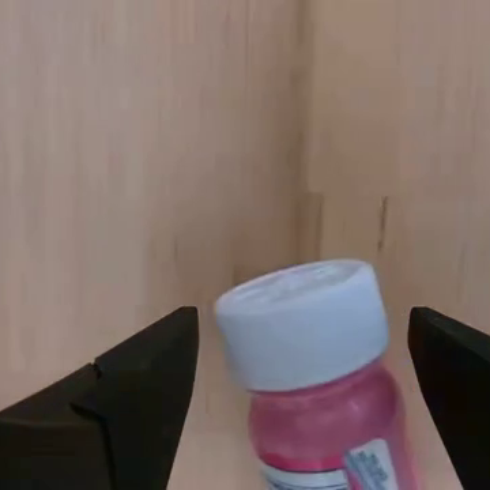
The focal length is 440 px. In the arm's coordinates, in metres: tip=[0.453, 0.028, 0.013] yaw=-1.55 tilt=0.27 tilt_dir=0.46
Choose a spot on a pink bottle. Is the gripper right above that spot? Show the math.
Pink bottle: at (320, 361)
Going straight down, the gripper lands at: (310, 323)
Error right in the image ~ 0.002 m
Error up in the image ~ -0.002 m
Image right, in the arm's axes = (cos(yaw), sin(yaw)) = (cos(-1.55), sin(-1.55)) = (0.021, -1.000)
Image up, in the arm's axes = (-sin(yaw), cos(yaw)) = (1.000, 0.021)
Move = error right * image right + error up * image up = 0.002 * (0.021, -1.000) + (-0.002) * (1.000, 0.021) = (-0.002, -0.002) m
New position = tip + move = (0.453, 0.028) + (-0.002, -0.002) = (0.451, 0.026) m
Length of the move = sqrt((-0.002)**2 + (-0.002)**2) = 0.003 m
Lined up (within 0.02 m)? 0.003 < 0.02, so yes
